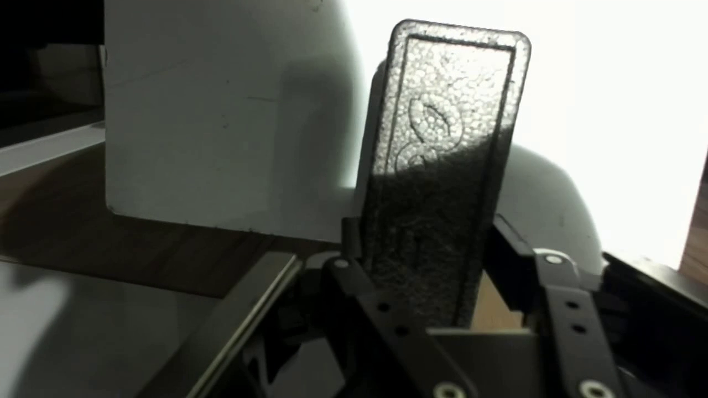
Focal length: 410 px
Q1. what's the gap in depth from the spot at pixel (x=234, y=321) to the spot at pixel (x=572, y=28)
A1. about 9.3 centimeters

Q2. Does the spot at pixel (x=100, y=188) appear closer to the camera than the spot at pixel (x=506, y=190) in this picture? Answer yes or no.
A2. no

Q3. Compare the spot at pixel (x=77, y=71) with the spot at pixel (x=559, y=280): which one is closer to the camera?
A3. the spot at pixel (x=559, y=280)

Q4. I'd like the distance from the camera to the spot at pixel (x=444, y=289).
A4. about 16.2 centimeters

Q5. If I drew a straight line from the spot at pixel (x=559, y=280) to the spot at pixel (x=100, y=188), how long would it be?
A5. about 76.3 centimeters

